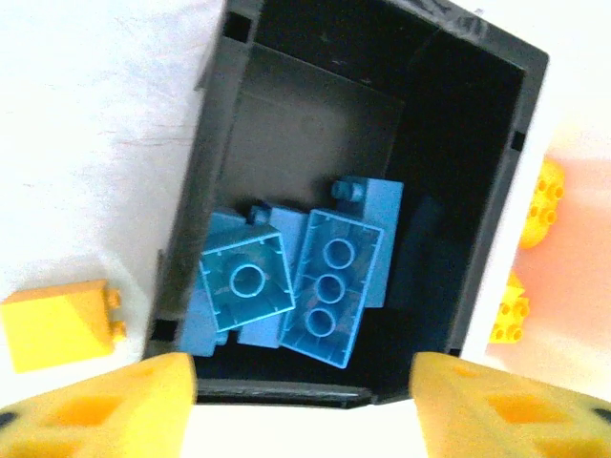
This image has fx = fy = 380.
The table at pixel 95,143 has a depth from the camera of 16 cm.
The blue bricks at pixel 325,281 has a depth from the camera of 17 cm.
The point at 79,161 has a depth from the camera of 16 cm.
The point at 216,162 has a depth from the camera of 11 cm.
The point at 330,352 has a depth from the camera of 17 cm.
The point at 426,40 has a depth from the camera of 14 cm.
